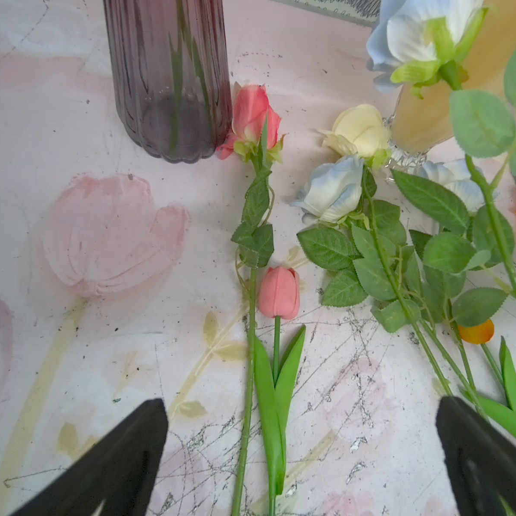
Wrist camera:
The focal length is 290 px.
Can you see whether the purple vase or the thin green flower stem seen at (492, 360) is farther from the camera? I think the thin green flower stem.
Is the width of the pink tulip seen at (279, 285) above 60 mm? no
